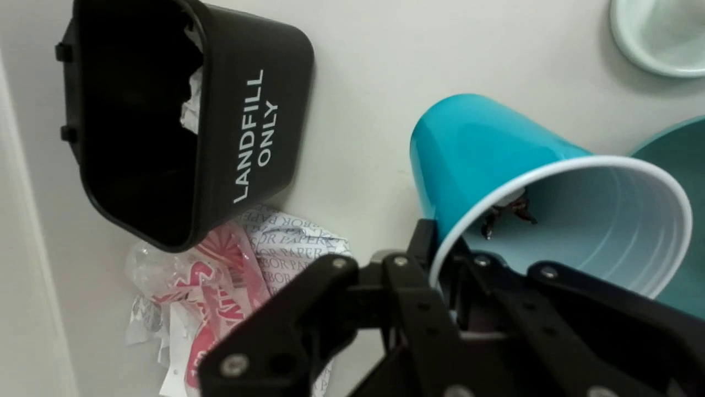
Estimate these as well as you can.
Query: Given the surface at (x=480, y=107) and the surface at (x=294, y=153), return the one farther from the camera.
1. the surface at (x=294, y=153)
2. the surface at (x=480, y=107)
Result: 1. the surface at (x=294, y=153)
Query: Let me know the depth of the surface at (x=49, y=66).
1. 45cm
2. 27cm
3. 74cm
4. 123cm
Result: 1. 45cm
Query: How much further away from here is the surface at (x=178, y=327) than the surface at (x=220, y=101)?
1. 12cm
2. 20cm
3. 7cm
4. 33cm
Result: 2. 20cm
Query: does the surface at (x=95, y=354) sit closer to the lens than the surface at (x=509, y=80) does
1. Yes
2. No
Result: 2. No
